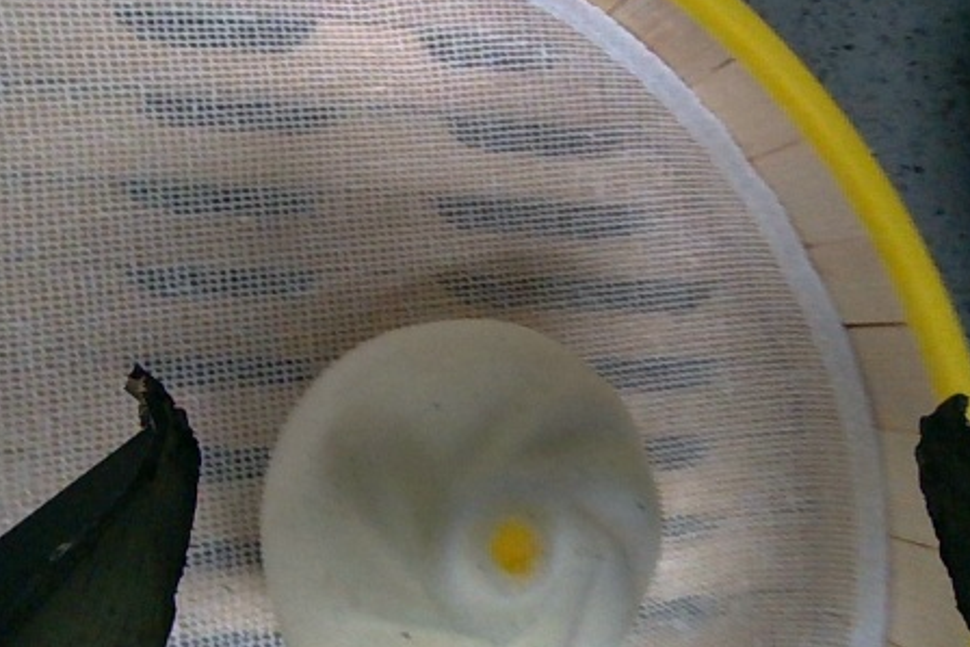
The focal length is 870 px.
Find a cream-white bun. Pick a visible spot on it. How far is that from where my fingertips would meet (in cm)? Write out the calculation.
Where the fingertips would meet: pixel (548, 443), depth ≈ 10.2 cm
Cream-white bun: pixel (455, 531), depth ≈ 9.8 cm
Forward = object depth - fingertip depth = 9.8 - 10.2 = -0.4 cm
Right of the fingertips ≈ -1.1 cm
Down from the fingertips ≈ 0.9 cm
Total distance = sqrt(forward^2 + right^2 + down^2) = sqrt((-0.4)^2 + (-1.1)^2 + 0.9^2) = 1.5 cm
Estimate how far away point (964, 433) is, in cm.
9.3
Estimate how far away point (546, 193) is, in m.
0.147
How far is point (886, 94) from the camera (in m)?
0.201
